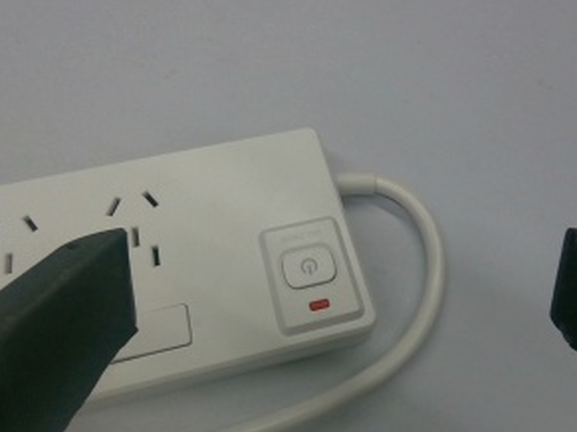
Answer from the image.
Q1. Please report the distance between the lens and the spot at pixel <544, 151>.
A1. 8.0 inches or so.

Q2. Calculate the distance from the spot at pixel <344, 20> to the spot at pixel <250, 94>.
A2. It comes to 3.0 inches.

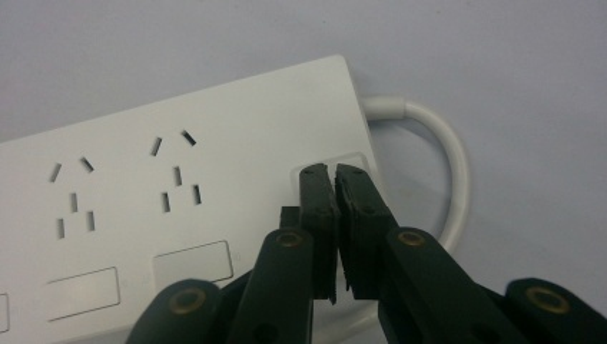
Q3. Please report the distance between the lens and the spot at pixel <75, 278>.
A3. 4.7 inches or so.

Q4. Calculate the distance from the spot at pixel <332, 241> to the spot at pixel <75, 278>.
A4. It comes to 4.3 inches.

